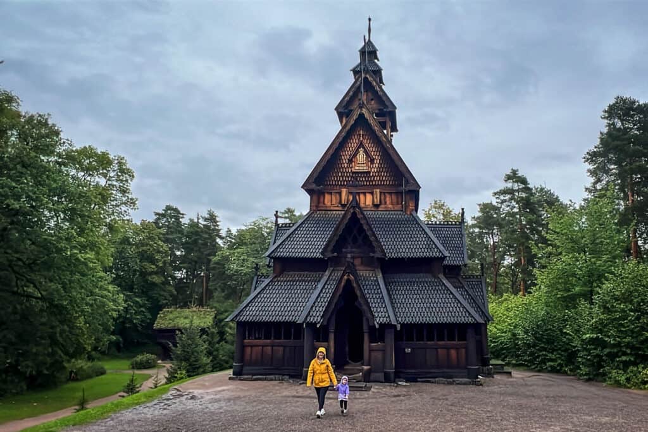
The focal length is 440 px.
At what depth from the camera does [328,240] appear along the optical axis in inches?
722

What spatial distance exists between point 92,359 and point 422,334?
26.6 meters

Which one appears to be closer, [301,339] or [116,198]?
[301,339]

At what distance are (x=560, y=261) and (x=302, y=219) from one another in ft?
51.6

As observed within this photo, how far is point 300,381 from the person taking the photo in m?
16.5

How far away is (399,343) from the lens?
56.3 feet

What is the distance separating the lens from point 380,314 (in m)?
16.4

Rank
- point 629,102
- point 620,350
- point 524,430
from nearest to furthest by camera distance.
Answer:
point 524,430 → point 620,350 → point 629,102

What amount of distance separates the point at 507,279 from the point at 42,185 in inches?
1886

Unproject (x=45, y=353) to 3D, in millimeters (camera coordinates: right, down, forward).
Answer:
(-12153, 6001, 19156)

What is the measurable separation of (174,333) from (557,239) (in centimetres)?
3274

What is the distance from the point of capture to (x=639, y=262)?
83.6ft

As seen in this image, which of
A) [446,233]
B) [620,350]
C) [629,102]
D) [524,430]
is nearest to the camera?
[524,430]

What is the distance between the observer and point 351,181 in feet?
69.6

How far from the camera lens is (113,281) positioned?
45906 mm

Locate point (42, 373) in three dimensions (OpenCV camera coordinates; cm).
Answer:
(-1505, 841, 2341)

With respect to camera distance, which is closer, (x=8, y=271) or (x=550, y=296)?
(x=8, y=271)

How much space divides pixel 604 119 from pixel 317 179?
945 inches

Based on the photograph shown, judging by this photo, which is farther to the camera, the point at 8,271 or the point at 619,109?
the point at 619,109

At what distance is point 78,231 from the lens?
2048 cm

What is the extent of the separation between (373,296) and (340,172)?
6841 mm

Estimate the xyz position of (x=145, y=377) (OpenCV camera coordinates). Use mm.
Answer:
(-12133, 11034, 29859)

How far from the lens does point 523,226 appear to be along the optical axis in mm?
43906
